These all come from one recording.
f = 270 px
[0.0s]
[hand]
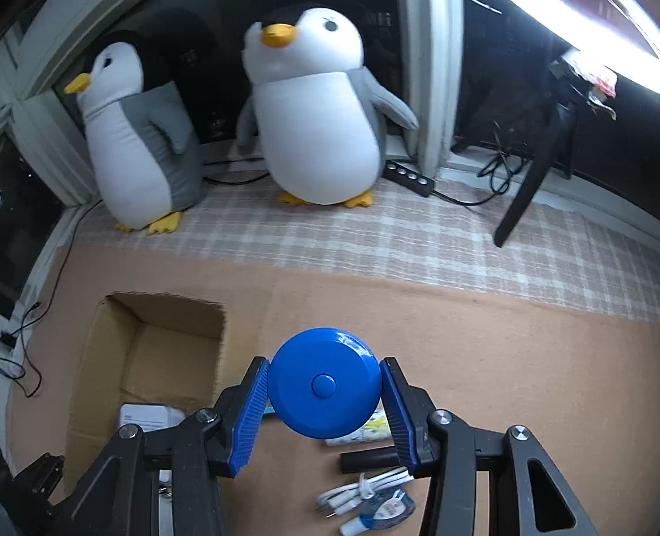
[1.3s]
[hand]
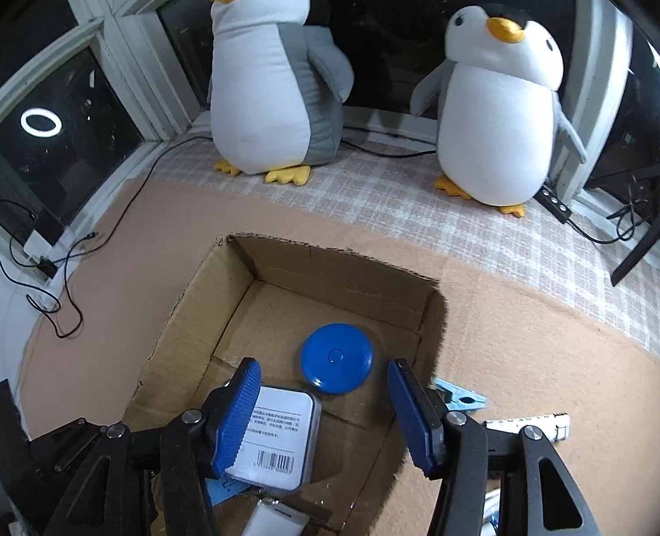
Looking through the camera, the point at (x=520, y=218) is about 24 cm away.
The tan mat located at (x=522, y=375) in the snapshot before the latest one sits 17 cm from the camera.
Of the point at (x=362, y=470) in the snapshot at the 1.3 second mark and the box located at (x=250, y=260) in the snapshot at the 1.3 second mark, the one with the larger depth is the box located at (x=250, y=260) in the snapshot at the 1.3 second mark.
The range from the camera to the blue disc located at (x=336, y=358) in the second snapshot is 18 cm.
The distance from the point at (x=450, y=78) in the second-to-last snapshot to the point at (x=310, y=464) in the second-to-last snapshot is 36 cm.
